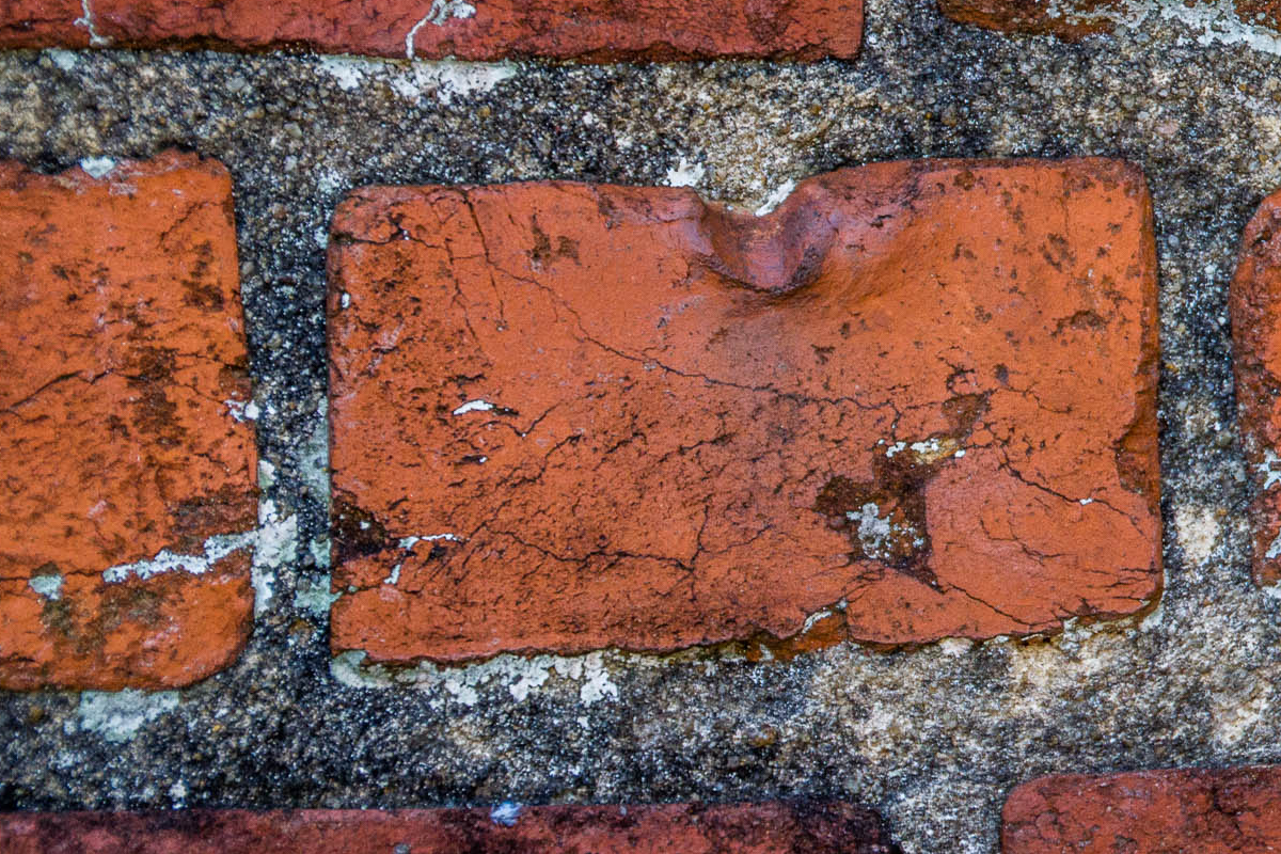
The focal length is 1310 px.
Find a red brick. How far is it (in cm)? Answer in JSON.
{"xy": [740, 410], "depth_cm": 16.6}
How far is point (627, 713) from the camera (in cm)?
17.1
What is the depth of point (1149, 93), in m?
0.171
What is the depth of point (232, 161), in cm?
16.3
